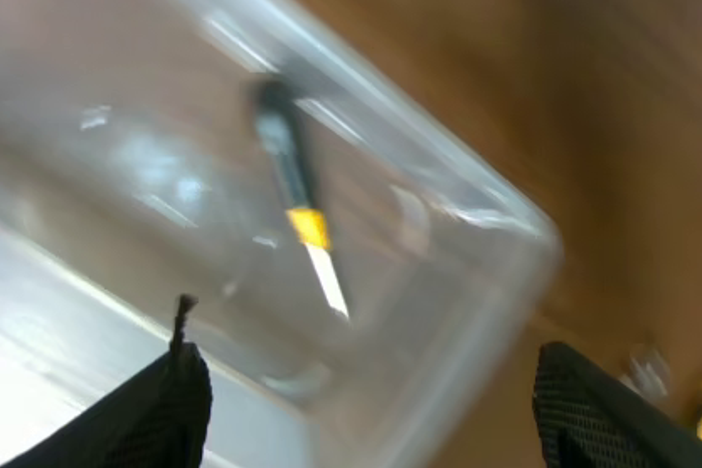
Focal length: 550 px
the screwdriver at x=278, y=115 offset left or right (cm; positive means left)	5.6
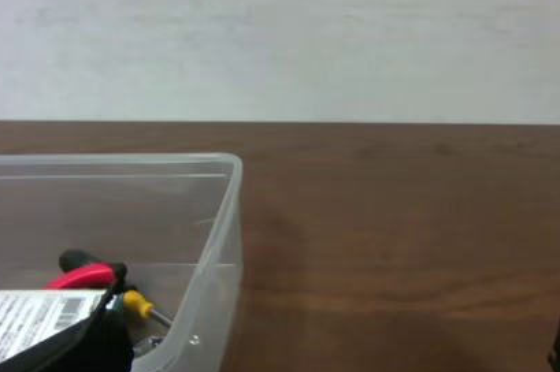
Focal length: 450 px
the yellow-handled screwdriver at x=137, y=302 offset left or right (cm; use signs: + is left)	14.3
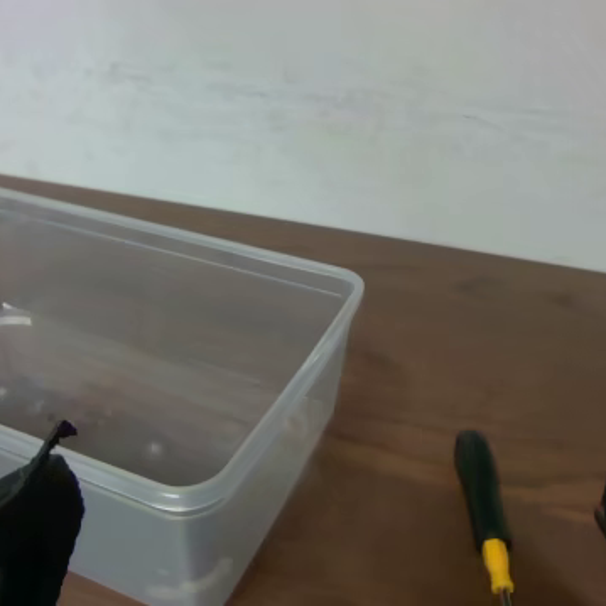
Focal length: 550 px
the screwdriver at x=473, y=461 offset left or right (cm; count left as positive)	-7.9
